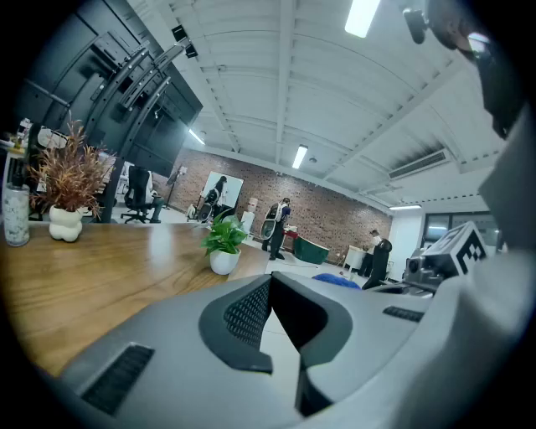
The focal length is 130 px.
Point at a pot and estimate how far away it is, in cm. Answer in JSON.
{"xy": [222, 261], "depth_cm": 36.6}
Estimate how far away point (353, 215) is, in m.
4.162
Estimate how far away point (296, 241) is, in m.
3.560
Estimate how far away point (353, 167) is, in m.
3.006
